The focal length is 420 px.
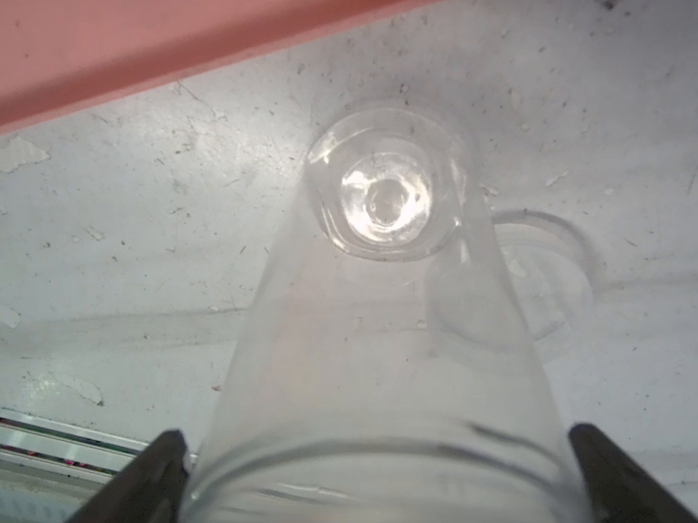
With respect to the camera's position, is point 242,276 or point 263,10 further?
point 242,276

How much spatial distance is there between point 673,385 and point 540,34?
0.571ft

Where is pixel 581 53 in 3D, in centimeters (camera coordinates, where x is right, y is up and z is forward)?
(7.3, 6.0, 12.2)

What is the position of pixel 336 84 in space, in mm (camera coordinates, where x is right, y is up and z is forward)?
(-4, 56, 137)

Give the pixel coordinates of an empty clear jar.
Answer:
(384, 299)

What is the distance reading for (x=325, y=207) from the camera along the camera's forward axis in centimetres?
15.9

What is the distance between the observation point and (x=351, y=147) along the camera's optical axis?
14.7 cm

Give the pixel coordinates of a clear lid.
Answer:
[548, 273]

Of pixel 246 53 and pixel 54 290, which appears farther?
pixel 54 290

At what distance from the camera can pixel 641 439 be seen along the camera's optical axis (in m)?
0.227

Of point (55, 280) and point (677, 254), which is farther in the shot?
point (55, 280)

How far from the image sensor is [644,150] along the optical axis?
13.7cm

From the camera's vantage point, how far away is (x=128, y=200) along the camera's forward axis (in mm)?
174

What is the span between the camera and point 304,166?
155 mm

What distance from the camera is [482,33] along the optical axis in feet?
0.399

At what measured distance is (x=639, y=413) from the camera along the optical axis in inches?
8.45

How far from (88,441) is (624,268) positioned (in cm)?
31.2

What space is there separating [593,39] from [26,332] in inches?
10.93

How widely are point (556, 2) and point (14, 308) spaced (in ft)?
0.861
